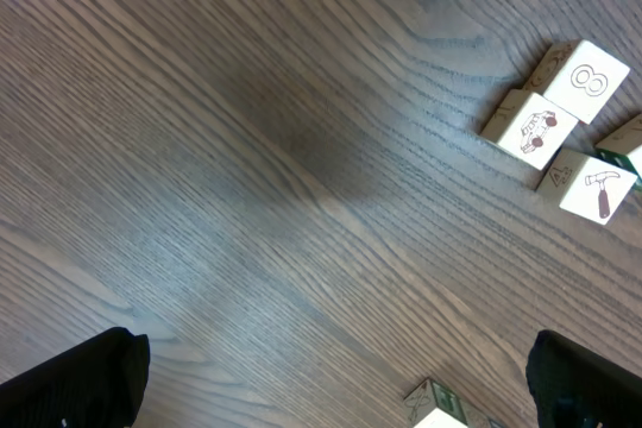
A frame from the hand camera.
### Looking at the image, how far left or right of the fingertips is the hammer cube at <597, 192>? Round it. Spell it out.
fifteen centimetres to the right

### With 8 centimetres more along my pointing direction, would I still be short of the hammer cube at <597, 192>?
yes

